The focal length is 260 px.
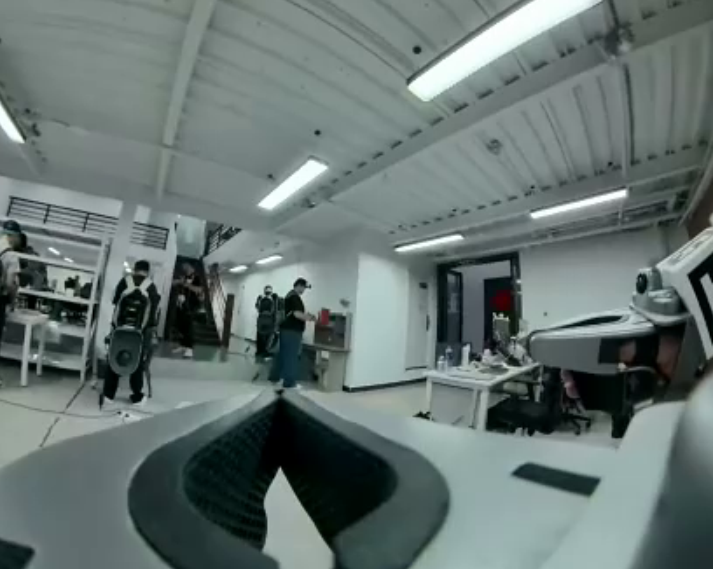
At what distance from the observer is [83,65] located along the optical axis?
0.901 m

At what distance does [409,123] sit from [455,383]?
2.250 metres

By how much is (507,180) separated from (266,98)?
2.956 metres

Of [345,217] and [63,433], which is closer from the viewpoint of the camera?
[63,433]

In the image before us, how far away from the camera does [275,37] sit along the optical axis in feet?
4.115

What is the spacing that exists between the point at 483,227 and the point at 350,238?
2.347 m

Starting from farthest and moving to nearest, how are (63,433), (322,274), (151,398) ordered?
(322,274) > (151,398) > (63,433)

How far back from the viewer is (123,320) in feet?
6.131

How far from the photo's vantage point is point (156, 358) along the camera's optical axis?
3.098m

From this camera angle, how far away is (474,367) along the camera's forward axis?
8.851 feet

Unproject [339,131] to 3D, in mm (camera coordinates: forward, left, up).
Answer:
(2303, 94, 1451)

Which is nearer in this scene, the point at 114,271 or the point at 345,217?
the point at 114,271

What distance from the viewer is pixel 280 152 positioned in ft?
8.435

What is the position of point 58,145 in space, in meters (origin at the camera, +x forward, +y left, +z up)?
(1.608, 3.520, 1.745)

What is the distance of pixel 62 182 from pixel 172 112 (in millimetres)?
2811

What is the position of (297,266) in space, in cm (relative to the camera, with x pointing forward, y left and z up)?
(564.9, 126.0, 39.9)

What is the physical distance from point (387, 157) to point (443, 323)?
4.524 metres

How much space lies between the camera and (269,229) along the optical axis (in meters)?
4.430

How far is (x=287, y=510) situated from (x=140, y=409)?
180.3cm

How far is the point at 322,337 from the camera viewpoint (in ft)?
15.578

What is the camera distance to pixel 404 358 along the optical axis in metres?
5.341

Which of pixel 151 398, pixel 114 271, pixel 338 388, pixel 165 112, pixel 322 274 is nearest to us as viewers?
pixel 165 112

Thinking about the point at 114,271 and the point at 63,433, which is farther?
the point at 114,271
